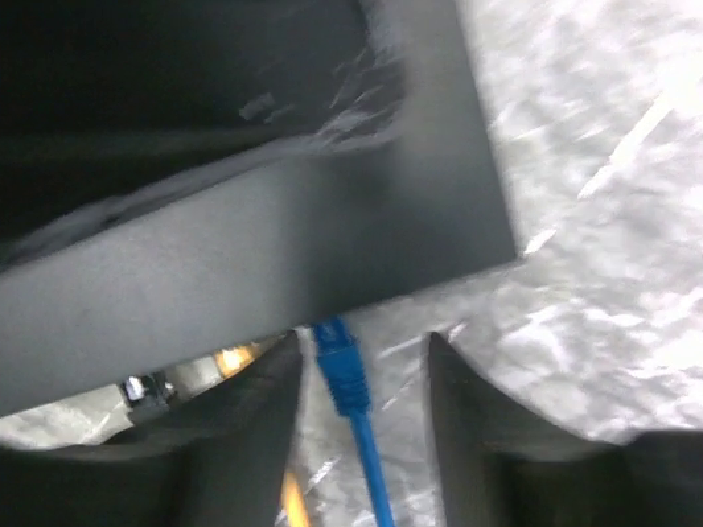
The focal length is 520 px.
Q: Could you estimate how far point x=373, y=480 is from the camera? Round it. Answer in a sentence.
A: Looking through the camera, point x=373, y=480 is about 0.16m away.
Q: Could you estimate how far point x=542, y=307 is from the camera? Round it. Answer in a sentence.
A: Looking through the camera, point x=542, y=307 is about 0.17m away.
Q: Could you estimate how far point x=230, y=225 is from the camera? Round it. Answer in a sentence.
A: Looking through the camera, point x=230, y=225 is about 0.14m away.
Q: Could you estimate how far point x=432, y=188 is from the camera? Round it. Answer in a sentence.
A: Looking through the camera, point x=432, y=188 is about 0.13m away.
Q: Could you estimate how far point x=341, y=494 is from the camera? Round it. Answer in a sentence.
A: Looking through the camera, point x=341, y=494 is about 0.18m away.
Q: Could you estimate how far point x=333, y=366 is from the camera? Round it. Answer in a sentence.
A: Looking through the camera, point x=333, y=366 is about 0.15m away.
